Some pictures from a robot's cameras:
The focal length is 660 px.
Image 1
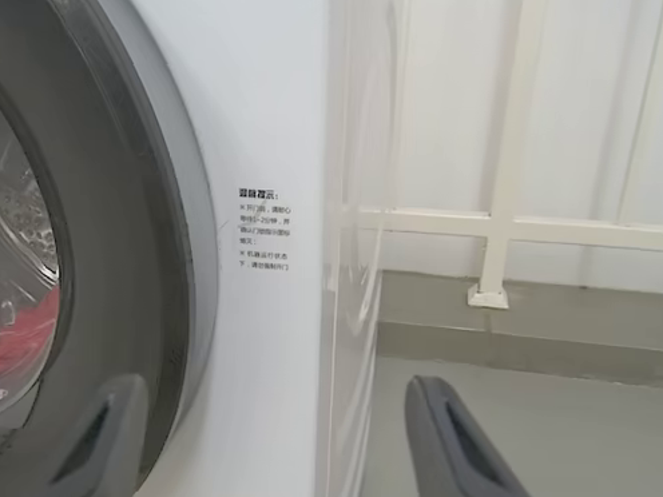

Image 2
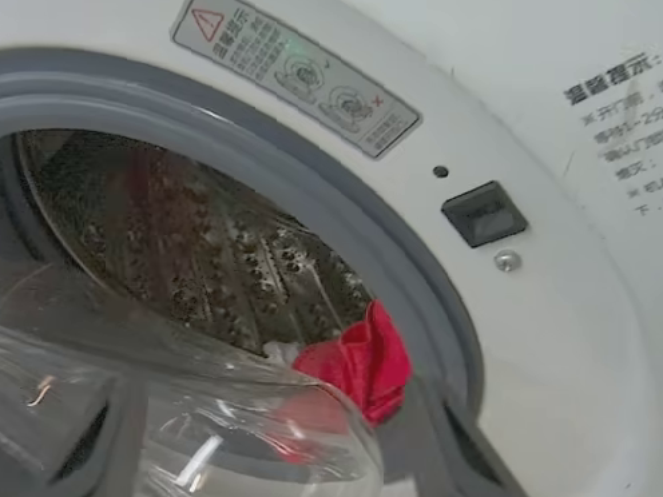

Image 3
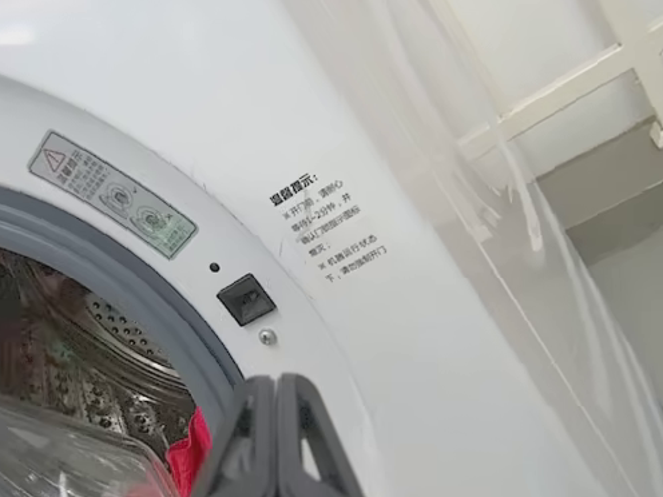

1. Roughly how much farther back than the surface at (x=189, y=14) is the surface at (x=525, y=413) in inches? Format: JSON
{"result_in": 2}
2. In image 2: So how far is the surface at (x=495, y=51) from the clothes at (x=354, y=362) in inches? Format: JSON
{"result_in": 10}
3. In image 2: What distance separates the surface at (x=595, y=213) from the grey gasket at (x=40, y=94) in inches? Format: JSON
{"result_in": 8}
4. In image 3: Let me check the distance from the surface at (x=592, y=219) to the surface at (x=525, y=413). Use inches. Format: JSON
{"result_in": 33}
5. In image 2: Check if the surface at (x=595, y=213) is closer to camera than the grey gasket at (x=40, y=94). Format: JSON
{"result": true}
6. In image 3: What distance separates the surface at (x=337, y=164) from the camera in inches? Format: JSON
{"result_in": 10}
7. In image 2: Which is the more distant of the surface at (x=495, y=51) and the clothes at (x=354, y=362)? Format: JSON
{"result": "clothes at (x=354, y=362)"}
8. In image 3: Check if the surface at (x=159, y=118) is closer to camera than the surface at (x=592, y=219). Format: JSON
{"result": true}
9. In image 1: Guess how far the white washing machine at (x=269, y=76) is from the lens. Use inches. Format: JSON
{"result_in": 13}
